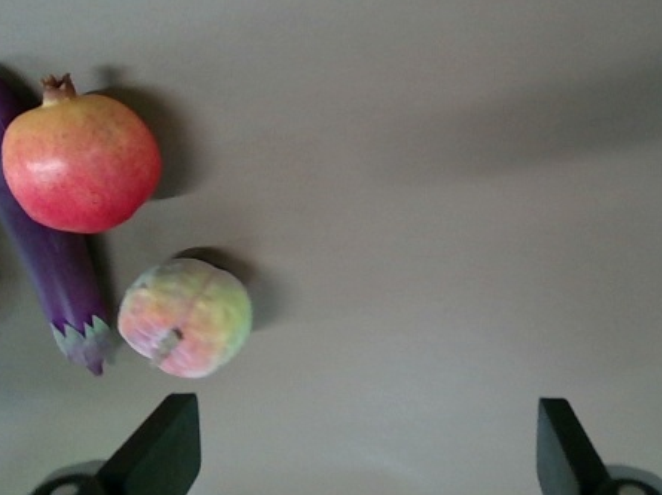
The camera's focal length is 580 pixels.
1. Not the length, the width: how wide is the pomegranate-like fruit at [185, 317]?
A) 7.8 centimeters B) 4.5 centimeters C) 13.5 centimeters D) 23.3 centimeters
A
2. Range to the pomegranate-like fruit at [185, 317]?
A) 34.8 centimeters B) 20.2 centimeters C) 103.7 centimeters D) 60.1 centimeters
A
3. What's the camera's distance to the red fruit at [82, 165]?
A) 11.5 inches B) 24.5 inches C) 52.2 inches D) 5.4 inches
A
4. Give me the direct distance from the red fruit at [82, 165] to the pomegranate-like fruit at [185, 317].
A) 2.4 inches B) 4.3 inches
B
